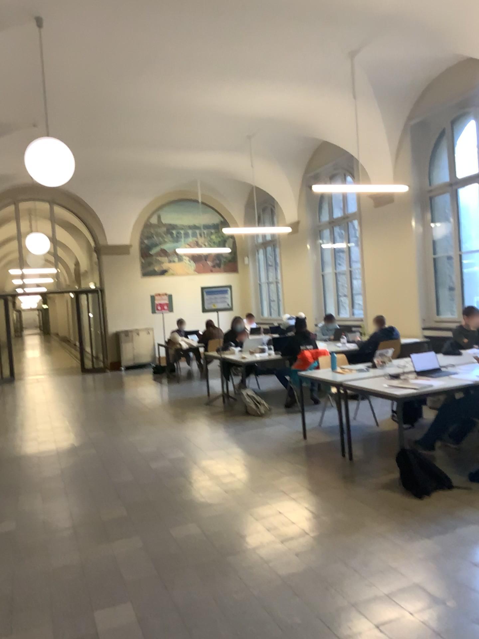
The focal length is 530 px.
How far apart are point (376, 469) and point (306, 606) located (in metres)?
2.02

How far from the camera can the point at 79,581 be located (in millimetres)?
3000

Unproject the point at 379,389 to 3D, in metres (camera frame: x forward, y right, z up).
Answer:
(4.41, 1.17, -0.64)

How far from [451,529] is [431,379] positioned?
147cm

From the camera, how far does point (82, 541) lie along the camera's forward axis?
3.50m

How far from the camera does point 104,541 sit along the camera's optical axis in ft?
11.4

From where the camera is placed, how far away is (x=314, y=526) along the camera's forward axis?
137 inches

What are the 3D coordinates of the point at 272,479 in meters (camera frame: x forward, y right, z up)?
(4.37, 0.28, -1.38)

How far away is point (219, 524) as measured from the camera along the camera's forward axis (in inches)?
142

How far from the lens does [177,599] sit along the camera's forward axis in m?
2.76

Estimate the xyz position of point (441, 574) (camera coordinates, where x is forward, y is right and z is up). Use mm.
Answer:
(2812, 1081, -1391)

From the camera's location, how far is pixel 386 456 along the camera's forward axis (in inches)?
188

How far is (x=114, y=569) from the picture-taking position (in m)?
3.11

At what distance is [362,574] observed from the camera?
113 inches
